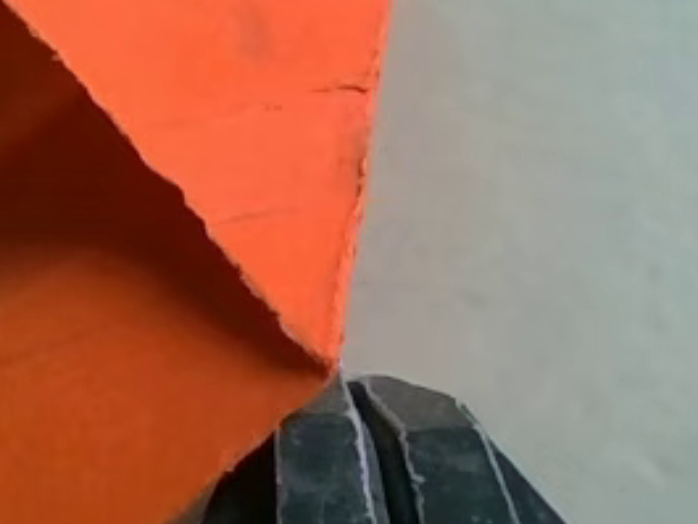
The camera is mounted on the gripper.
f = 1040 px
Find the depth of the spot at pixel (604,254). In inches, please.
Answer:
4.5 inches
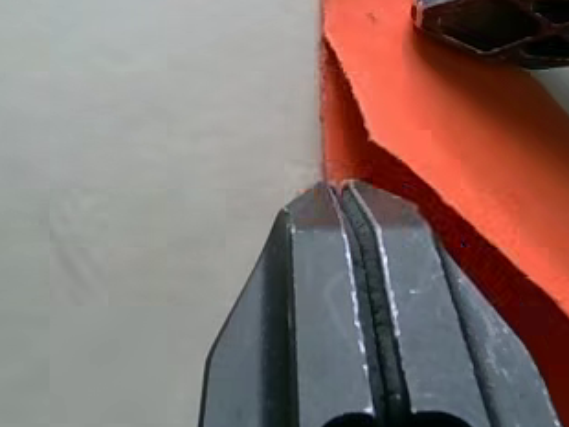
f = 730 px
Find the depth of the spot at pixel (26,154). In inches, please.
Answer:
4.2 inches
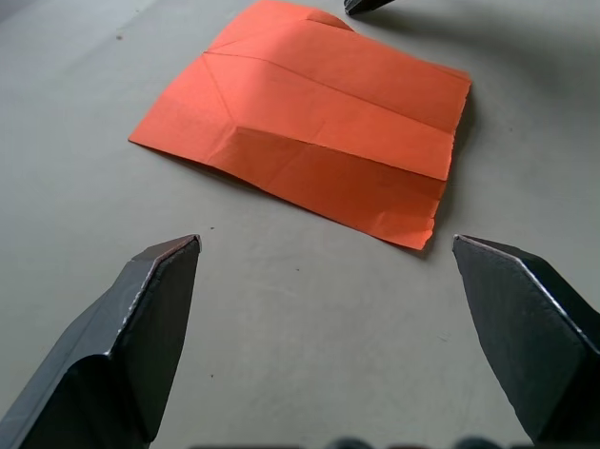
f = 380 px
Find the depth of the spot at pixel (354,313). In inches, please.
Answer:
5.8 inches
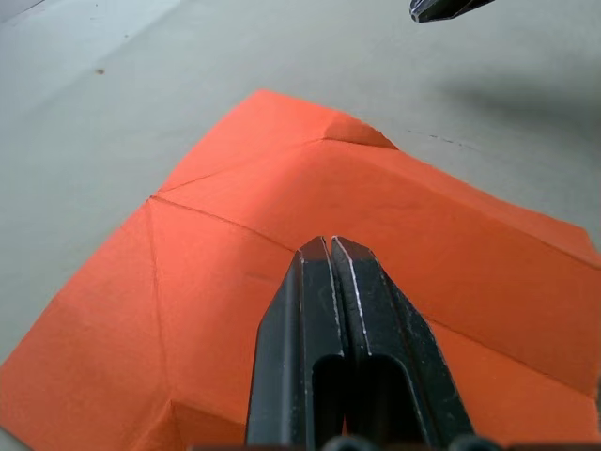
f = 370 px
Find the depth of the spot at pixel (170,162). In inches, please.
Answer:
5.5 inches
